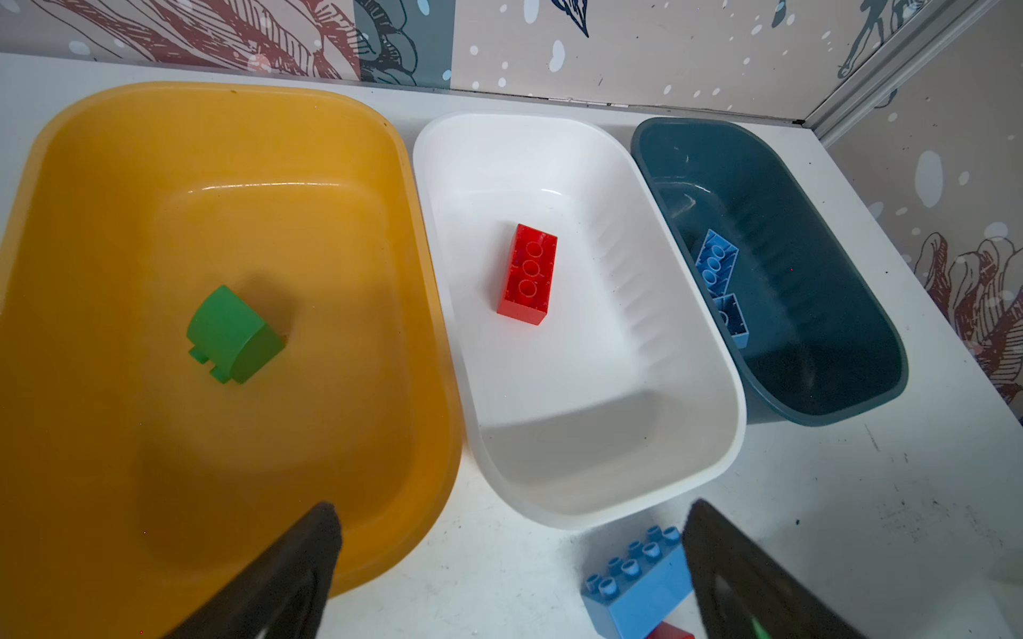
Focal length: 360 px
[request] Guess how far the red lego at x=530, y=262 is from the lens.
[reply] approx. 25.8 centimeters
[request] I'd like to know the width of the red lego at x=530, y=262.
[reply] approx. 3.1 centimeters
[request] Checking: how far is the red lego at x=530, y=262 from the white tub at x=605, y=404?
[reply] approx. 10.7 centimeters
[request] dist the green lego at x=232, y=338 to the yellow tub at x=189, y=187?
[reply] approx. 11.8 centimeters
[request] Check the length of the red lego at x=530, y=262.
[reply] approx. 6.6 centimeters
